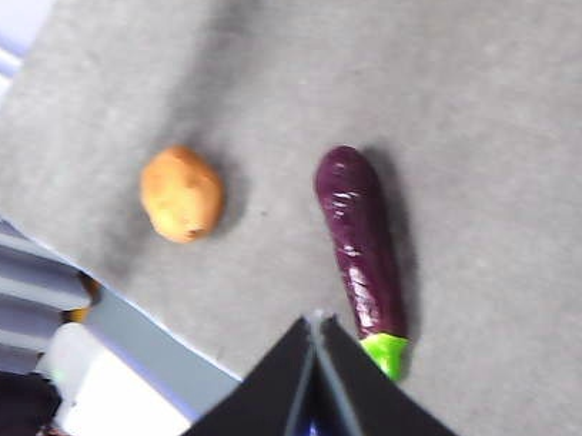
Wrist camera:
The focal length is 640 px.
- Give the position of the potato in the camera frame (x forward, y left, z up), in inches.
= (20.1, 4.3, 0.4)
